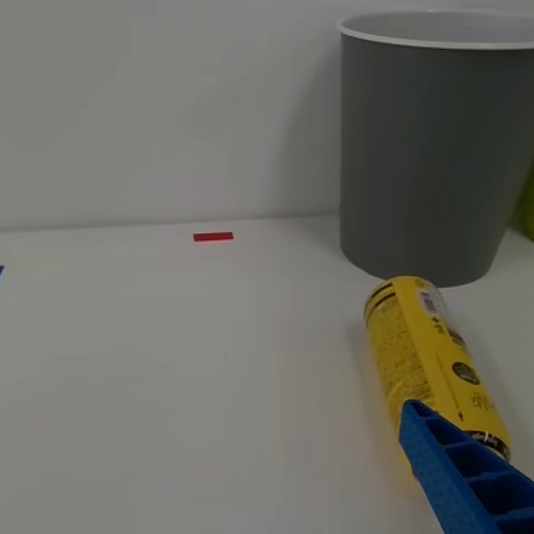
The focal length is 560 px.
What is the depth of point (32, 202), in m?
0.677
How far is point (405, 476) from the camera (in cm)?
35.9
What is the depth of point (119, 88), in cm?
61.1
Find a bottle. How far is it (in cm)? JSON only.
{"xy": [435, 367], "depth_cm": 35.7}
